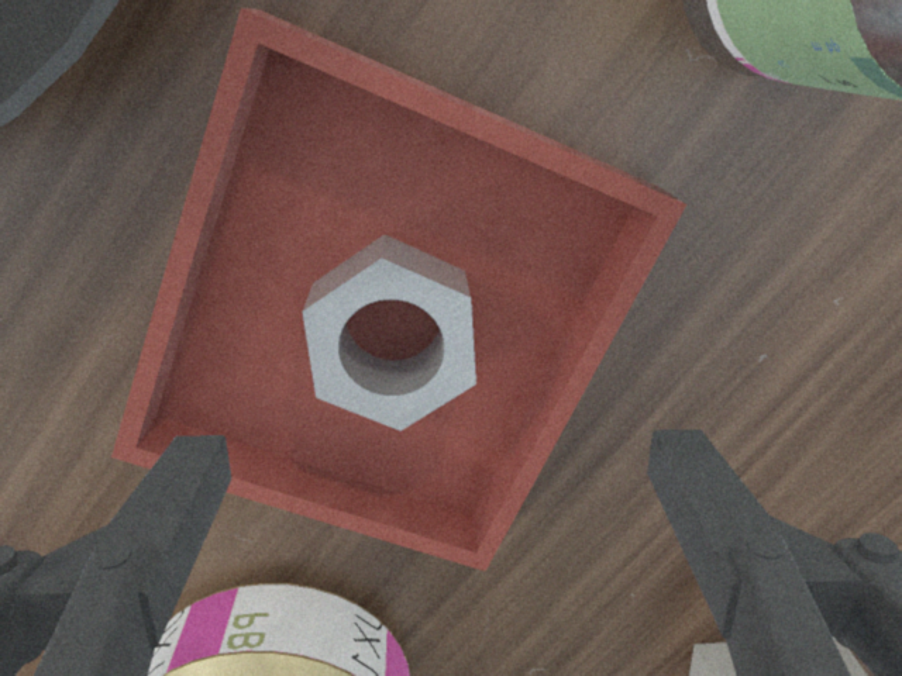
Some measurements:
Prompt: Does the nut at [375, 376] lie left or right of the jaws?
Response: left

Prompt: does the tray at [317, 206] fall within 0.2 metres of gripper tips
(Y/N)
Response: Y

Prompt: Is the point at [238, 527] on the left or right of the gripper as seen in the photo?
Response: left

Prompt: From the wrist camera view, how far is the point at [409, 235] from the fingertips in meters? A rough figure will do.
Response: 0.07 metres

